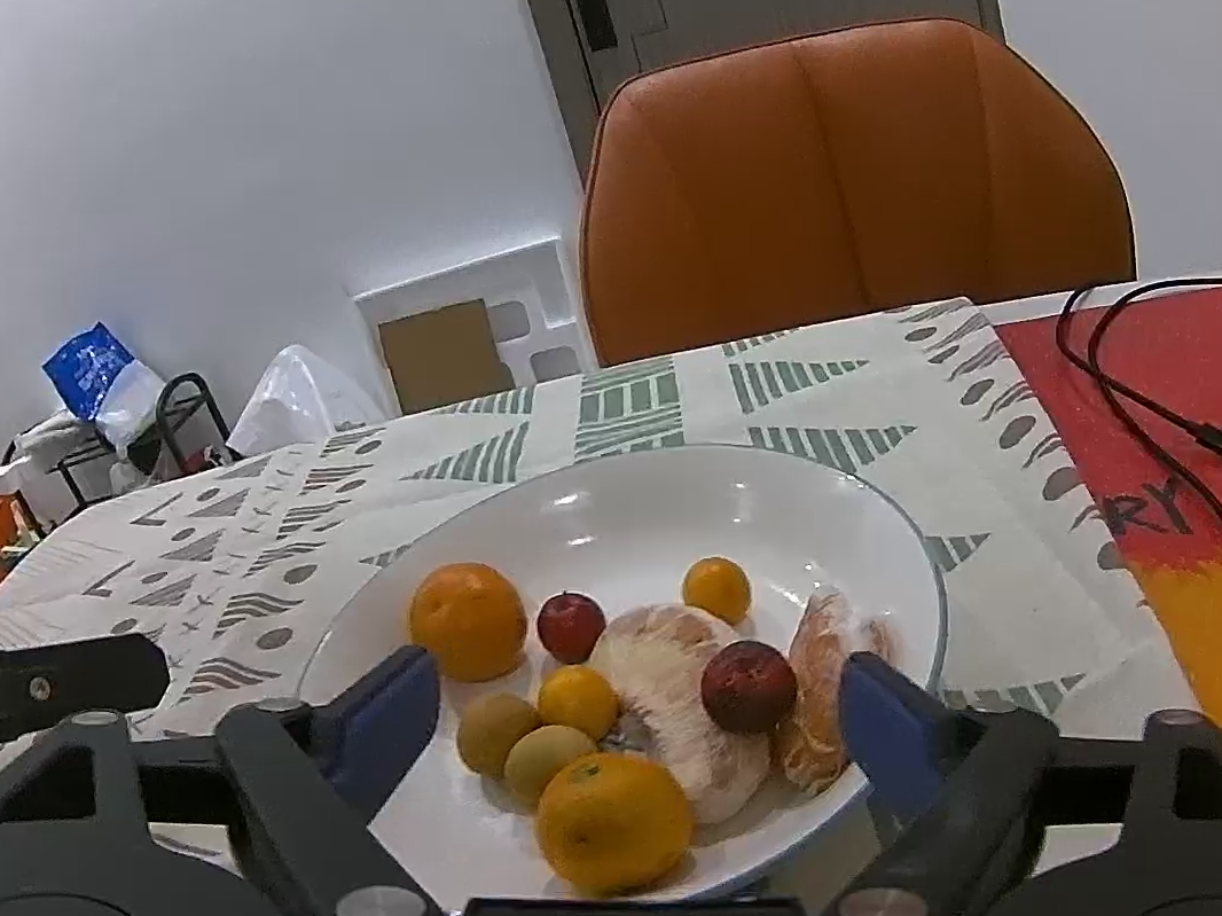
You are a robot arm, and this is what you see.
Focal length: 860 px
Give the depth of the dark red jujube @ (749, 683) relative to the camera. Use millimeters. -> I'd say 219 millimeters.
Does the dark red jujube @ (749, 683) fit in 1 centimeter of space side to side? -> No
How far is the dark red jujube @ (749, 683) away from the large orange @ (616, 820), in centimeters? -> Somewhere around 5 centimeters.
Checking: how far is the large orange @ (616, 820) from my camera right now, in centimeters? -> 19 centimeters or so.
